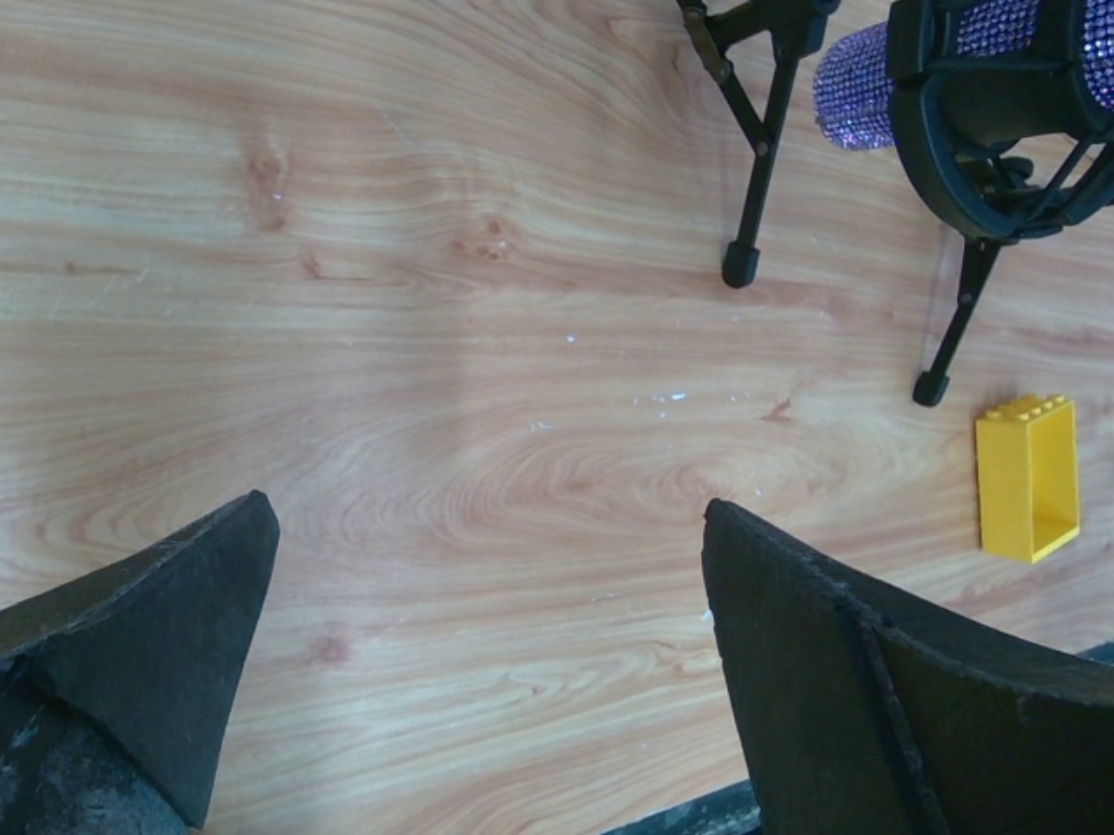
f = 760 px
Judging from the image, the yellow block is about 111 mm long.
